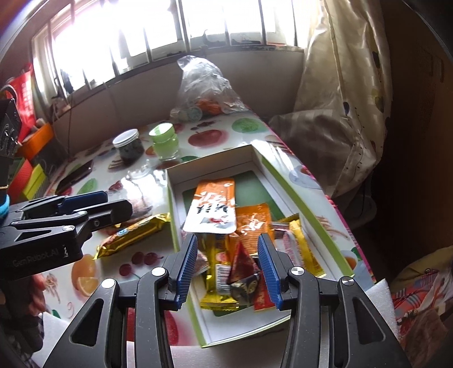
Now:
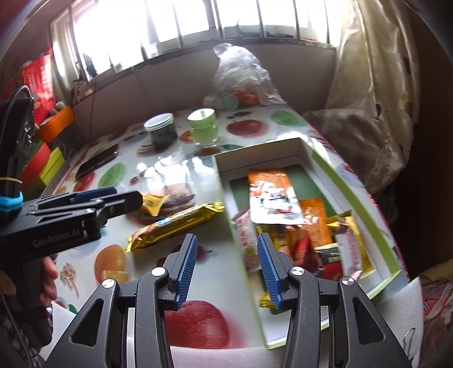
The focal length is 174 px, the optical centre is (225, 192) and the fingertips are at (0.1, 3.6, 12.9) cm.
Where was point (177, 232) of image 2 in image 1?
[135, 240]
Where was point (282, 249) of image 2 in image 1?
[217, 255]
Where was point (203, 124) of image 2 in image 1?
[163, 139]
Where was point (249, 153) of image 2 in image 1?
[201, 164]
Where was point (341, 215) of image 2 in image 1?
[287, 219]
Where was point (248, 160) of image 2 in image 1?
[201, 170]
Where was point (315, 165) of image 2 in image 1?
[265, 170]
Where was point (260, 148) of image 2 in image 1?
[212, 158]
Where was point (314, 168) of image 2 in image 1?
[265, 173]
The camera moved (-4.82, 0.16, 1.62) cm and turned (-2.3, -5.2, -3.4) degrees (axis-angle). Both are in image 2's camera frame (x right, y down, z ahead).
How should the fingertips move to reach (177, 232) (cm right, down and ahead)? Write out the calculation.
In image 1: (135, 240)
Lens distortion: too large to triangulate
Depth by eye ≈ 20.4 cm
Right of the camera ≈ -5.9 cm
Down from the camera ≈ 4.9 cm
Offset = (right, down, depth) − fingertips = (-5.9, 4.9, 20.4) − (0.1, 3.6, 12.9) = (-6.0, 1.3, 7.5) cm
Is that point where the fingertips would close? no
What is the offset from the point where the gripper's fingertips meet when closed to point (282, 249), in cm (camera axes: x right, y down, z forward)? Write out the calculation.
In image 1: (217, 255)
Lens distortion: small
Corrected for the turn = (217, 255) rotated by (2.3, 5.2, 3.4) degrees = (229, 247)
Shift in x = 229 − 282 = -53 px
Pixels from centre = 229 − 225 = 4 px
Depth = (focal length × move right − pixels from centre × move ahead) ÷ shift = (174 × (-4.82) − 4 × 1.62) ÷ (-53) = (-838.68 − 6.48) ÷ (-53) = -845.16 ÷ (-53) = 15.9 cm
Right of the camera ≈ 5.5 cm
Down from the camera ≈ 5.6 cm
Offset = (right, down, depth) − fingertips = (5.5, 5.6, 15.9) − (0.1, 3.6, 12.9) = (5.4, 2.0, 3.0) cm
Is that point where the fingertips would close? no
